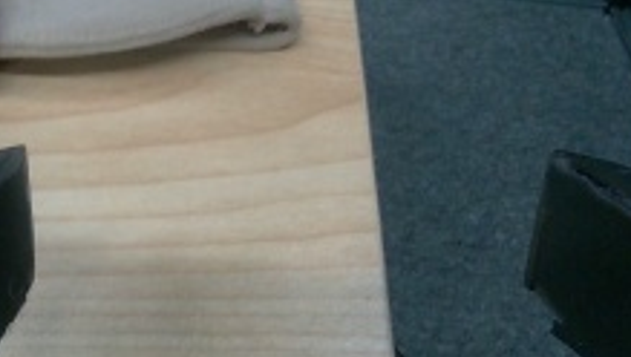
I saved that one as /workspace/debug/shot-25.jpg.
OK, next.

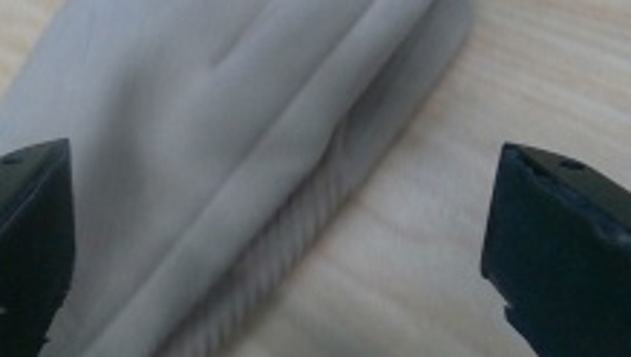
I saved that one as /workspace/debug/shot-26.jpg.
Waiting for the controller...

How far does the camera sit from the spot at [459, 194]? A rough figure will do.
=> 158 millimetres.
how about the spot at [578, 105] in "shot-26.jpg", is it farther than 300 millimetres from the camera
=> No.
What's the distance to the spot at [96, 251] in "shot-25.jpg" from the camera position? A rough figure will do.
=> 126 millimetres.
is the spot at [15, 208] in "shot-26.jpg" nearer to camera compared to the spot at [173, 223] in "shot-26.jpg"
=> Yes.
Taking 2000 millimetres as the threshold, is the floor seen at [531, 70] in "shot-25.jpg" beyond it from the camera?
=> No.
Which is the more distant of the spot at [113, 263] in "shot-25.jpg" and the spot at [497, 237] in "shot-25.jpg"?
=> The spot at [497, 237] in "shot-25.jpg".
